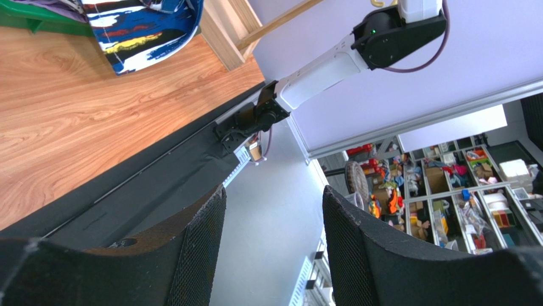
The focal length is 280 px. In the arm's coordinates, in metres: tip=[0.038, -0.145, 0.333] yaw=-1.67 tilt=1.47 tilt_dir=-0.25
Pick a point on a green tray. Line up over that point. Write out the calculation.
Green tray: pixel (25, 16)
Where the gripper would land: (39, 251)
Offset right in the picture ≈ -0.119 m
Offset up in the picture ≈ 0.242 m
Picture right, in the arm's axes = (cos(yaw), sin(yaw)) = (cos(-1.67), sin(-1.67)) = (-0.099, -0.995)
Picture up, in the arm's axes = (-sin(yaw), cos(yaw)) = (0.995, -0.099)
Move = offset right × picture right + offset up × picture up = -0.119 × (-0.099, -0.995) + 0.242 × (0.995, -0.099) = (0.253, 0.094) m
New position = tip + move = (0.038, -0.145) + (0.253, 0.094) = (0.291, -0.051) m
Length of the move = √(0.253² + 0.094²) = 0.270 m
Lined up before the move (within 0.02 m)? 0.270 ≥ 0.02, so no
